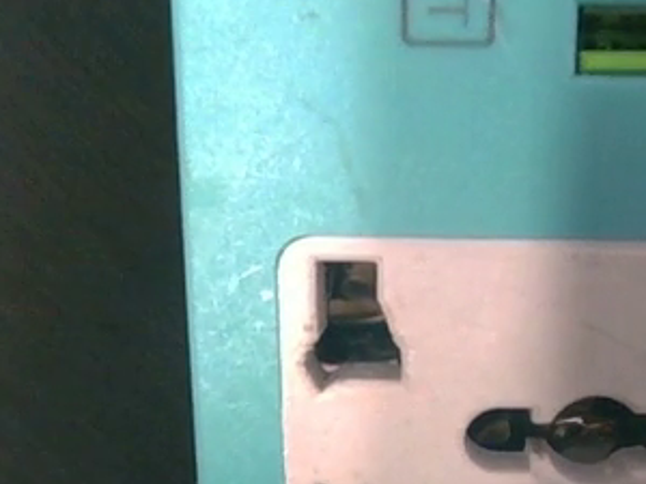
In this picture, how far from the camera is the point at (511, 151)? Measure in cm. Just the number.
6.8
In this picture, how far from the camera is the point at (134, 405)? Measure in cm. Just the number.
11.3
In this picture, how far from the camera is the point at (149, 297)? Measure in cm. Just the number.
11.0
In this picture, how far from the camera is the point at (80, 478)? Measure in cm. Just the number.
11.3
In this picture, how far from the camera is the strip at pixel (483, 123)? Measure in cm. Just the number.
6.8
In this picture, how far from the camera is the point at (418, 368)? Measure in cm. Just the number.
7.0
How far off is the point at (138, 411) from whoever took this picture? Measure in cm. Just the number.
11.4
